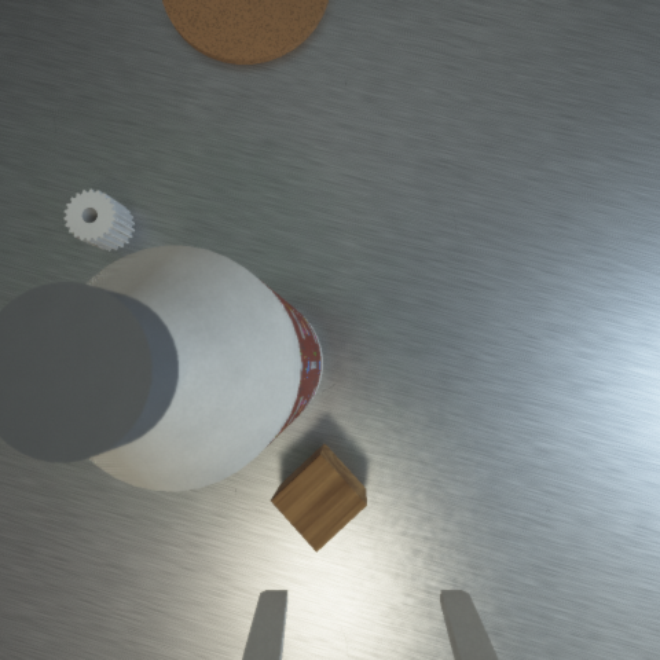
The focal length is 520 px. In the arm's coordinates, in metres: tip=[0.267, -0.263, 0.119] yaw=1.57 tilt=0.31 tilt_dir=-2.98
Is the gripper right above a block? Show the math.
Block: pixel (321, 498)
Going straight down, the gripper lands at: (361, 508)
Gap right in the picture ≈ -0.017 m
Gap up in the picture ≈ 0.004 m
Picture right, in the arm's axes = (cos(yaw), sin(yaw)) = (cos(1.57), sin(1.57)) = (0.001, 1.000)
Picture up, in the arm's axes = (-sin(yaw), cos(yaw)) = (-1.000, 0.001)
Move = gap right × picture right + gap up × picture up = -0.017 × (0.001, 1.000) + 0.004 × (-1.000, 0.001) = (-0.004, -0.017) m
Target = tip + move = (0.267, -0.263) + (-0.004, -0.017) = (0.263, -0.280) m
Distance to move = √((-0.004)² + (-0.017)²) = 0.017 m
Lined up (within 0.02 m)? 0.017 < 0.02, so yes
